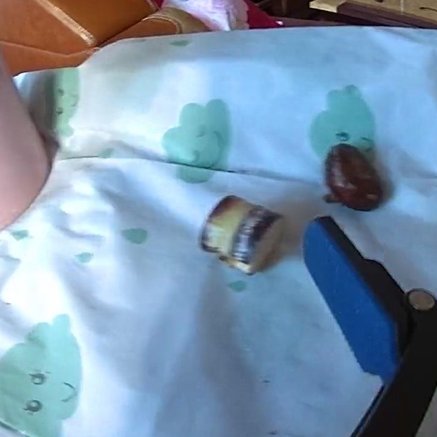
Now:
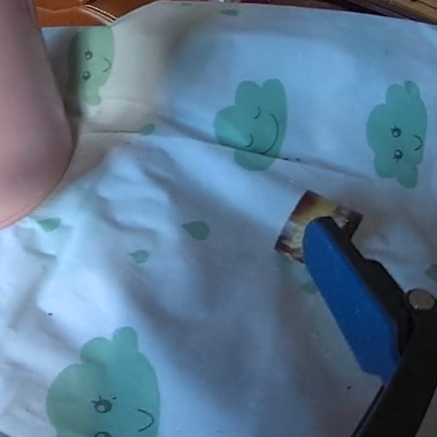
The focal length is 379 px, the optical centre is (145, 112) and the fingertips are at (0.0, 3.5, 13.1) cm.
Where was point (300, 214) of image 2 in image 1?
[216, 217]
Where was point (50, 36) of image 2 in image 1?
[28, 80]
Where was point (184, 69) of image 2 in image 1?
[138, 98]
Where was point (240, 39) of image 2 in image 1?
[185, 67]
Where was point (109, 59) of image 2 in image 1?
[76, 95]
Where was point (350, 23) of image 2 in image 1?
[292, 38]
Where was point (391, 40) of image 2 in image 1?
[333, 48]
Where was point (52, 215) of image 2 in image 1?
[22, 228]
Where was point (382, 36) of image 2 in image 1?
[324, 45]
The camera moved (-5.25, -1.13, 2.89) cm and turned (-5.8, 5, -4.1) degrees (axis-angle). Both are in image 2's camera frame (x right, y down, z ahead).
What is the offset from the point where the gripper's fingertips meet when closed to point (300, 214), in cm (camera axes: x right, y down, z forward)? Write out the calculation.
In image 1: (216, 217)
Lens distortion: too large to triangulate
Depth ≈ 15.3 cm
Right of the camera ≈ 6.8 cm
Down from the camera ≈ 4.5 cm
Offset = (right, down, depth) - fingertips = (6.8, 4.5, 15.3) - (0.0, 3.5, 13.1) = (6.8, 1.0, 2.2) cm
If I closed now, would that point be between the fingertips? no
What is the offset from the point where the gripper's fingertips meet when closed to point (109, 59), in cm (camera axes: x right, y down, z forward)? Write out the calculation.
In image 1: (76, 95)
Lens distortion: small
Without the rotation = (76, 95) rotated by (5.8, -5, 4.1) degrees = (43, 49)
Shift in x = 43 - 109 = -66 px
Pixels from centre = 43 - 145 = -102 px
Depth = (focal length · move right - pixels from centre · move ahead) / shift = (379 · (-5.25) - (-102) · 2.89) / (-66) = (-1989.75 - (-294.78)) / (-66) = -1694.97 / (-66) = 25.7 cm
Right of the camera = (x - centre x) · depth / focal length = (109 - 145) · 25.7 / 379 = -2.4 cm
Down from the camera = (y - centre y) · depth / focal length = (59 - 112) · 25.7 / 379 = -3.6 cm
Offset = (right, down, depth) - fingertips = (-2.4, -3.6, 25.7) - (0.0, 3.5, 13.1) = (-2.4, -7.1, 12.6) cm
If I closed now, would that point be between the fingertips? no
